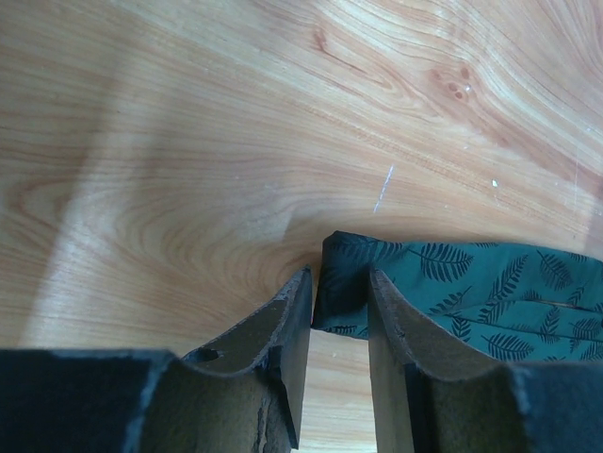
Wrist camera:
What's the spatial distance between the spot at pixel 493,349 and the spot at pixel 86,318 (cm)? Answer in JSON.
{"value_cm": 19}

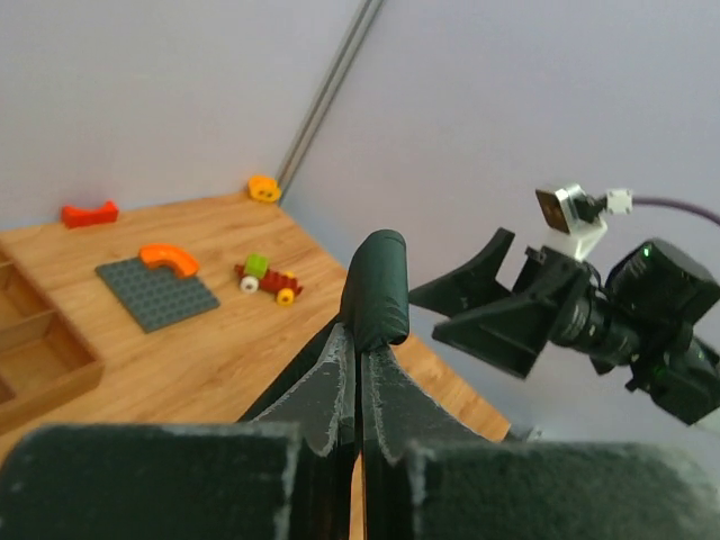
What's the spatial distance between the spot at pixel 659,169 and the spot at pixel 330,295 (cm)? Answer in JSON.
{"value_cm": 57}

